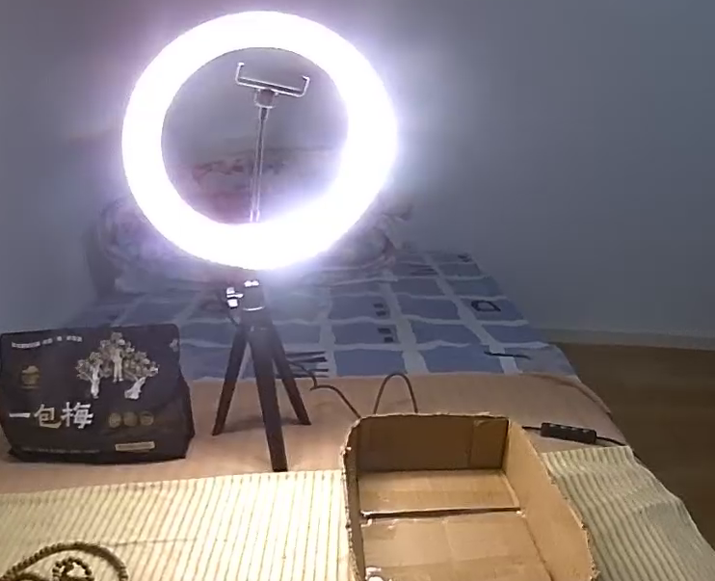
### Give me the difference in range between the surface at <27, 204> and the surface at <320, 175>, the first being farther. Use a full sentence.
From the viewpoint, the surface at <27, 204> is farther than the surface at <320, 175> by approximately 47cm.

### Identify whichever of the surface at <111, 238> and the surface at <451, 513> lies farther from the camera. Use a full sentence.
Comparing how far the surface at <111, 238> and the surface at <451, 513> are from the camera, the farther is the surface at <111, 238>.

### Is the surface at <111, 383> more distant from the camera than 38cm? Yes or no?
Yes.

